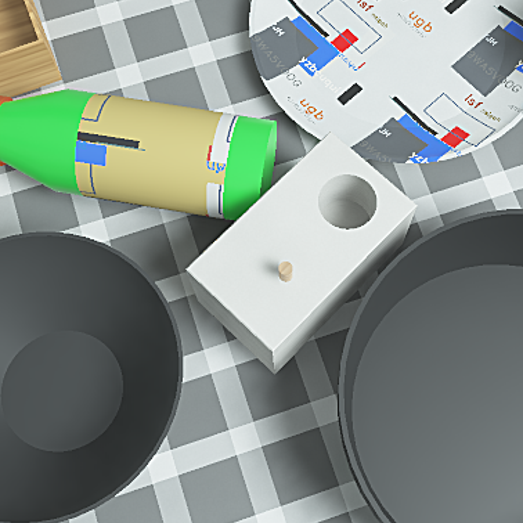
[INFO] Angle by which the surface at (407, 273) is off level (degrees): 82
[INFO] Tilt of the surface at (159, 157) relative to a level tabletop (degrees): 25
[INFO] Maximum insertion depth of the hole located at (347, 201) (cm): 2.6
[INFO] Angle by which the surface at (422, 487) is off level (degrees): 0
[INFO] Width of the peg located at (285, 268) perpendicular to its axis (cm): 0.5
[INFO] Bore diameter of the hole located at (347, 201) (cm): 2.3
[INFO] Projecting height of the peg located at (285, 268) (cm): 0.9
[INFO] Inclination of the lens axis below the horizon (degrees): 72
